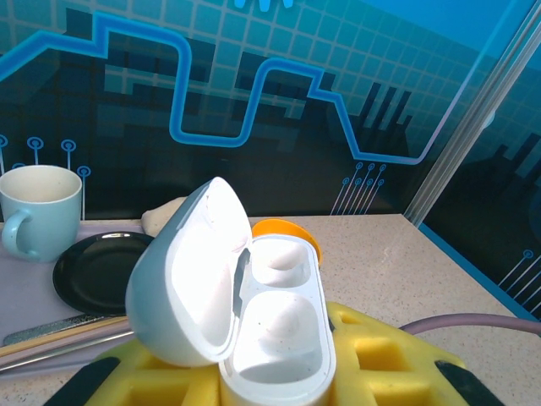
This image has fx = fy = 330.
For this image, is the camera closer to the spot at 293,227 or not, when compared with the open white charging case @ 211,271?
No

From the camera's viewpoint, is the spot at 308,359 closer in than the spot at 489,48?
Yes

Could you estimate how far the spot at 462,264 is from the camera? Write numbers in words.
Seventy-seven centimetres

